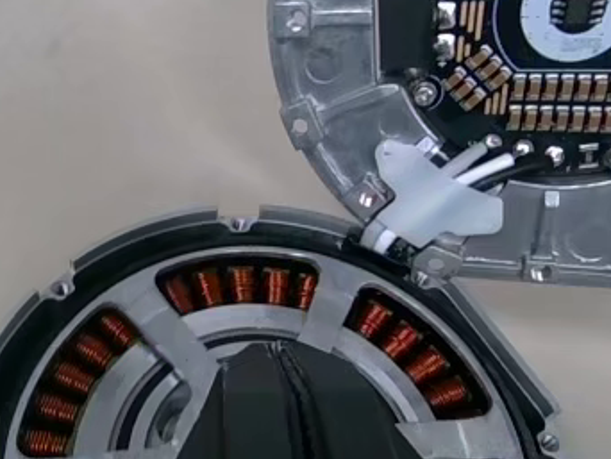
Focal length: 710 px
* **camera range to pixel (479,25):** 11.8 centimeters
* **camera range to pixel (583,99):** 11.9 centimeters
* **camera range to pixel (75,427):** 10.3 centimeters
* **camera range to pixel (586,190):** 12.2 centimeters
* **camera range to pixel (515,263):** 12.7 centimeters
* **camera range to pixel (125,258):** 11.9 centimeters
